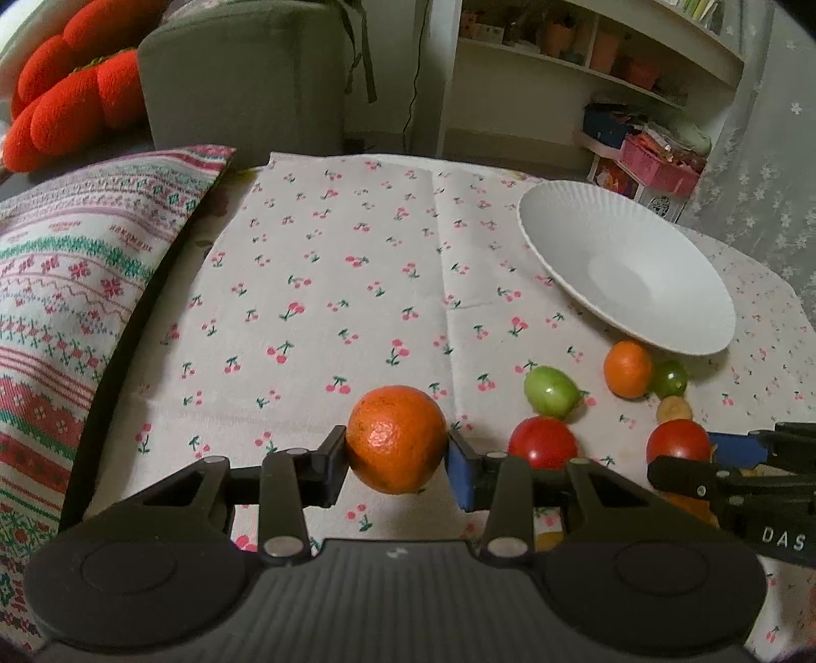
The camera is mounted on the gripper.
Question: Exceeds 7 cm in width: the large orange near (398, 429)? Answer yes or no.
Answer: no

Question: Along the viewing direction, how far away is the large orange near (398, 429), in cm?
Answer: around 12.3 cm

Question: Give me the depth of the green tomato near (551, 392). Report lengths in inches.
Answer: around 7.6 in

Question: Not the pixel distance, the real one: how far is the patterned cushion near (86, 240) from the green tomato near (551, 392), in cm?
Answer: around 31.7 cm

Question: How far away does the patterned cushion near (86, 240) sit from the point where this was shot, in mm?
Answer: around 191 mm

